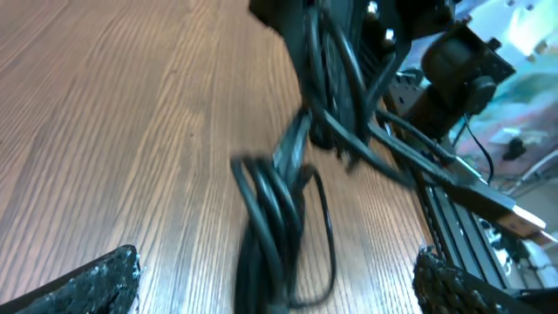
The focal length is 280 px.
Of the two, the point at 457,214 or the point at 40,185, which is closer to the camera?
the point at 40,185

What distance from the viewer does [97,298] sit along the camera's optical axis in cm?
7.4

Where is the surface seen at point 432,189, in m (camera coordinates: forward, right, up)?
(0.372, 0.201, -0.042)

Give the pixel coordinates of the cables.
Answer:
(271,231)

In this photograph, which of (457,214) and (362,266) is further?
(457,214)

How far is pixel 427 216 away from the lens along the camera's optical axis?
361mm

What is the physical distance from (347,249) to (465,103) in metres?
0.218

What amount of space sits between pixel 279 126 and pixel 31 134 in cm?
31.0

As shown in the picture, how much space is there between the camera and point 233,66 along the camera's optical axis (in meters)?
0.480

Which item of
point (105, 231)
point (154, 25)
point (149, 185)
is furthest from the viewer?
point (154, 25)

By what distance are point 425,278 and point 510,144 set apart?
1.663 m

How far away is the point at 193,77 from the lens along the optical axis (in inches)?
17.68

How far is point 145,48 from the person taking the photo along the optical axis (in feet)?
1.545

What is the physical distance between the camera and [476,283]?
2.67 inches

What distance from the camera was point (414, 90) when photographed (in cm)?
47.5

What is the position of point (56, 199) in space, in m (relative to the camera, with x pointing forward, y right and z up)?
(0.299, -0.239, -0.045)

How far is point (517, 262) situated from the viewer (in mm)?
1365

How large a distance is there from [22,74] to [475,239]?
63.4 cm
